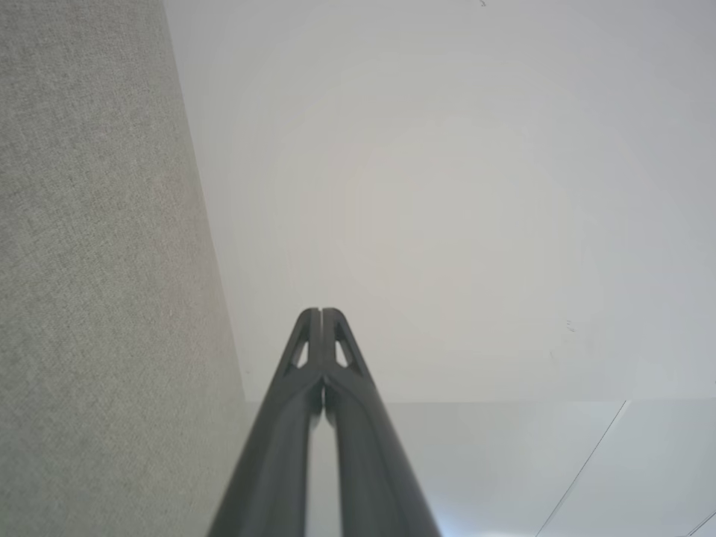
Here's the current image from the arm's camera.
Please identify which of the surface at (160, 283) and the surface at (101, 138) is nearest the camera.
The surface at (101, 138).
From this vantage point, how far off is the surface at (76, 100)?
172 millimeters.
What's the depth to the surface at (655, 65)?
464 millimeters.
Do you think the surface at (4, 396) or the surface at (638, 42) is closer to the camera?
The surface at (4, 396).
For this image, determine the depth of the surface at (91, 233).
183 millimeters.
